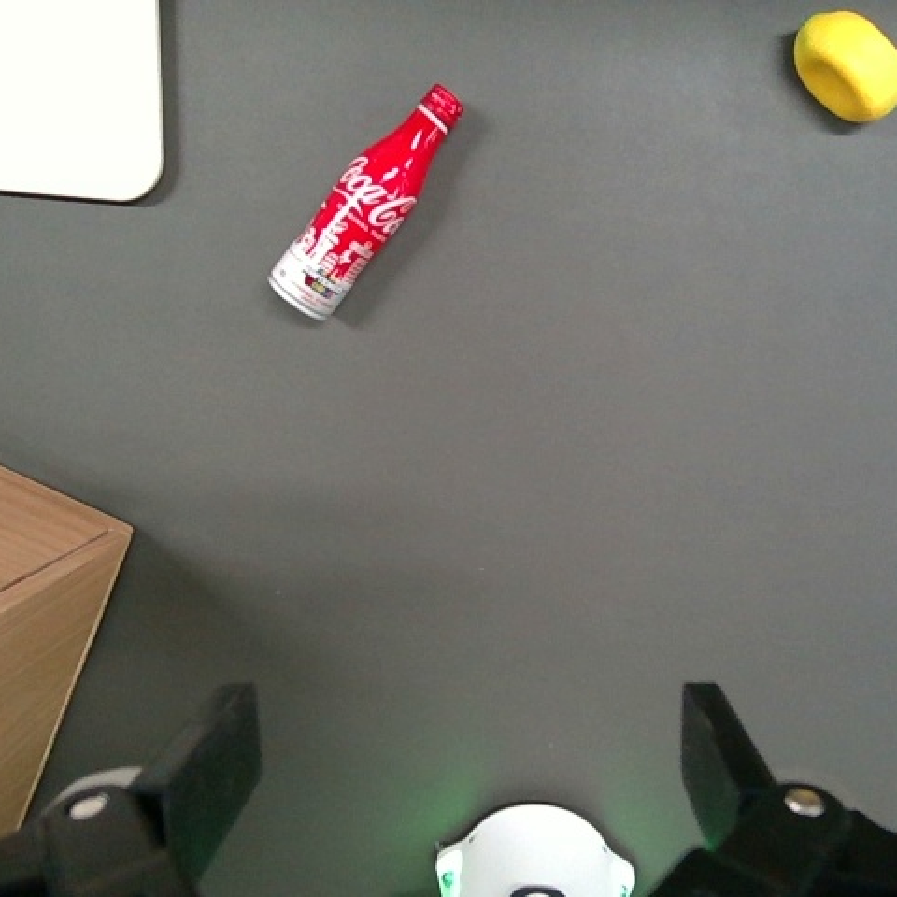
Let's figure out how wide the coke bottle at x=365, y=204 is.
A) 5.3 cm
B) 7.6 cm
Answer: A
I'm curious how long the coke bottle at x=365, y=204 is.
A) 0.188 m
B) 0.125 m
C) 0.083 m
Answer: A
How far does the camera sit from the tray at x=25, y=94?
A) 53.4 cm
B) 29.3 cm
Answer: A
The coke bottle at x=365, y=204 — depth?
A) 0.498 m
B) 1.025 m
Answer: A
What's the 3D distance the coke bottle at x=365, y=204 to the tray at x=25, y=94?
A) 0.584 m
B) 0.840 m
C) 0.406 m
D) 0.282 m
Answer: D
